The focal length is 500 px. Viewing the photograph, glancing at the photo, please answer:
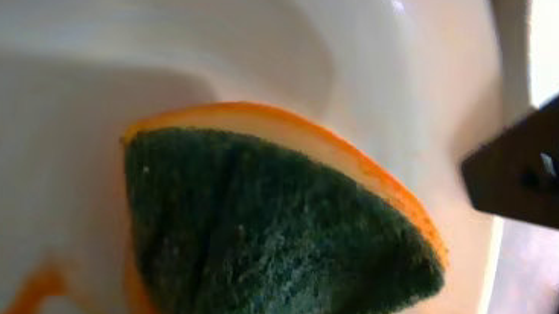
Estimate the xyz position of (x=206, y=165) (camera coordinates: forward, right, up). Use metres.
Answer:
(0.077, -0.012, -0.001)

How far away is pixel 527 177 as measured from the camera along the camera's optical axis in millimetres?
139

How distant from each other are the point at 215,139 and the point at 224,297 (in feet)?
0.081

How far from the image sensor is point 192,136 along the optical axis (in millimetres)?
78

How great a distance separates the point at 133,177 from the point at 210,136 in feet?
0.047

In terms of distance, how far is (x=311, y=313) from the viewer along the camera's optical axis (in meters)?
0.082

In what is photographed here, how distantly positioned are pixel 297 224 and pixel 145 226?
24 mm

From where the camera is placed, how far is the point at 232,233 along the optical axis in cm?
7.6

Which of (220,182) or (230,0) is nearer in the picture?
(220,182)

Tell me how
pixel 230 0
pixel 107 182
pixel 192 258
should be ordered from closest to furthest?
pixel 192 258 < pixel 107 182 < pixel 230 0

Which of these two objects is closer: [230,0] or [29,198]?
[29,198]

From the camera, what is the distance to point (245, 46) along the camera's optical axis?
125mm

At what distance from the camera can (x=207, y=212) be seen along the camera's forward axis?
3.00 inches

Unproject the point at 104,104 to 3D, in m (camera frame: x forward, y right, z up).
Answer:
(0.099, -0.036, 0.011)

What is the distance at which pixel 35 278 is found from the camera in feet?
0.289

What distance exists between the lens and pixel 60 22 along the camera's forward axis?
3.59 inches

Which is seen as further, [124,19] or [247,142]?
[124,19]

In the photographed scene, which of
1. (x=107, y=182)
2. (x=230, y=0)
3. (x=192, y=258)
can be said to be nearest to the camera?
(x=192, y=258)

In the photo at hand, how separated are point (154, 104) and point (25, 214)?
0.120 ft

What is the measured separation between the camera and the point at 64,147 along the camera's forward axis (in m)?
0.093

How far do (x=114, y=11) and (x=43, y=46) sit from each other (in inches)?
0.69

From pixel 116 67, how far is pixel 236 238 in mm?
49

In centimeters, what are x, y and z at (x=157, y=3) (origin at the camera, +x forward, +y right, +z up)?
(10.7, -2.7, 3.3)
